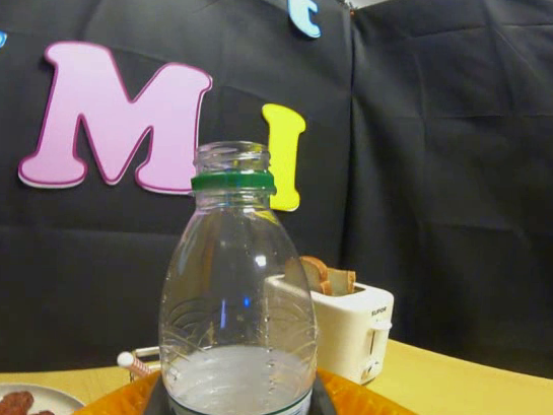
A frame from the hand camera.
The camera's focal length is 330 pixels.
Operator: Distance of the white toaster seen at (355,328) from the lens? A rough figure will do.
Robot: ~393 mm
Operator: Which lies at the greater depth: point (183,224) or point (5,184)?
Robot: point (183,224)
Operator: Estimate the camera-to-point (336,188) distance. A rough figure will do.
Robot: ~984 mm
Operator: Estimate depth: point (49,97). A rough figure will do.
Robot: ~401 mm
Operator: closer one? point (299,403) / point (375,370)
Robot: point (299,403)
